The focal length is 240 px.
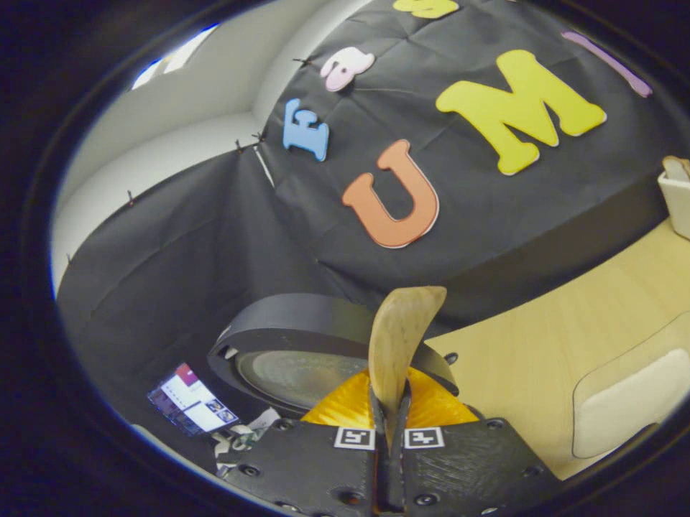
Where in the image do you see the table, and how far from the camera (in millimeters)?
(576, 301), 317 millimeters

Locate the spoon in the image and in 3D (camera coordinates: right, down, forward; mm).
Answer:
(398,343), at (22, 40, 90)

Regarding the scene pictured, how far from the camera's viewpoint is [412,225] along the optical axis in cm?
67.2

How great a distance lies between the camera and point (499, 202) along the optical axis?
0.470 m

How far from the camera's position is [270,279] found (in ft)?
3.034

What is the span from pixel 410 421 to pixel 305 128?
0.967 meters

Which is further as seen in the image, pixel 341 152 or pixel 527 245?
pixel 341 152

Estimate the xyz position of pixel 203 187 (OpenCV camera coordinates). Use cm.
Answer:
(-57.2, -32.9, 77.6)

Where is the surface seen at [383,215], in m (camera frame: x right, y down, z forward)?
(0.118, -0.155, 0.729)

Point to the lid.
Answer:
(303, 360)

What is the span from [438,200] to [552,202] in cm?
30.3

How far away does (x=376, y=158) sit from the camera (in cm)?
65.2

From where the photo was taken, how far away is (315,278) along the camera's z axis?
3.323 ft

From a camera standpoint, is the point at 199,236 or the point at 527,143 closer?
the point at 527,143

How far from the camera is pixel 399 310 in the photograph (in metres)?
0.092

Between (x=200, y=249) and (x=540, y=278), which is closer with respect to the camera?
(x=540, y=278)

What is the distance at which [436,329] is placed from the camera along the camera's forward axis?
0.771 m

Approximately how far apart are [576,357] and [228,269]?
3.510ft

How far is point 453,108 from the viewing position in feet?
1.399

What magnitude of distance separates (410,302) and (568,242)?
585mm
